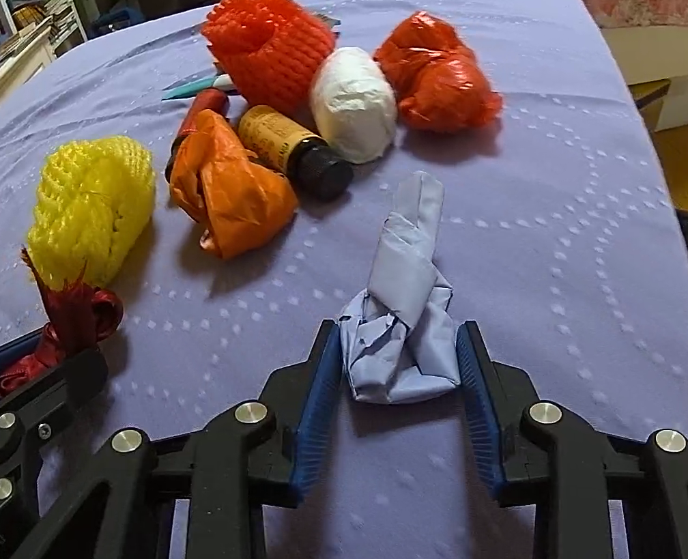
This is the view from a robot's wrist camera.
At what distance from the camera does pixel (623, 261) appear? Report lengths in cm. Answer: 13
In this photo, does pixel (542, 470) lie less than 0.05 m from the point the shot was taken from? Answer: No.
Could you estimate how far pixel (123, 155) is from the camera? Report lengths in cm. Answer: 16
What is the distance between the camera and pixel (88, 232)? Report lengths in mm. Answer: 150
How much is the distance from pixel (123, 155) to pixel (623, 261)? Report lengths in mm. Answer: 210
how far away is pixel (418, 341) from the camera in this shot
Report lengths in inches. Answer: 5
